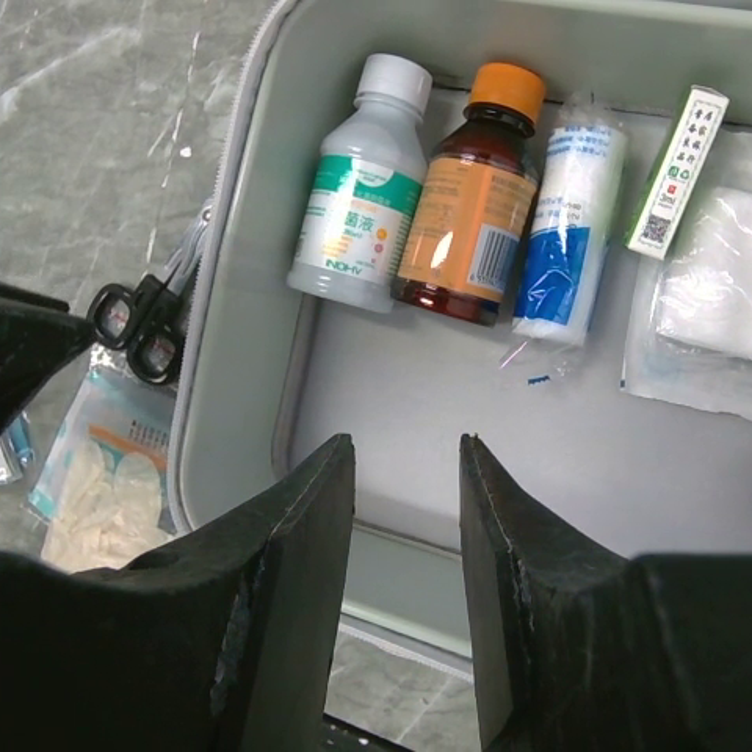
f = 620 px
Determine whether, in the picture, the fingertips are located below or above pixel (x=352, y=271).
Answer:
The fingertips appear below pixel (x=352, y=271) in the picture.
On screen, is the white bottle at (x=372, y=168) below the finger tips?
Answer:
No.
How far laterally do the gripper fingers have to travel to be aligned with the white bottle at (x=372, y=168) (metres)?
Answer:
About 0.017 m left.
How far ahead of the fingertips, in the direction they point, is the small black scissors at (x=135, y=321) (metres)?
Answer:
About 0.142 m, forward only.
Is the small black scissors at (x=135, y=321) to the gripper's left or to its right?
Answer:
Easy: left.
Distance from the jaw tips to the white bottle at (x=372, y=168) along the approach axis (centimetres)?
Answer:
About 13.2 cm.
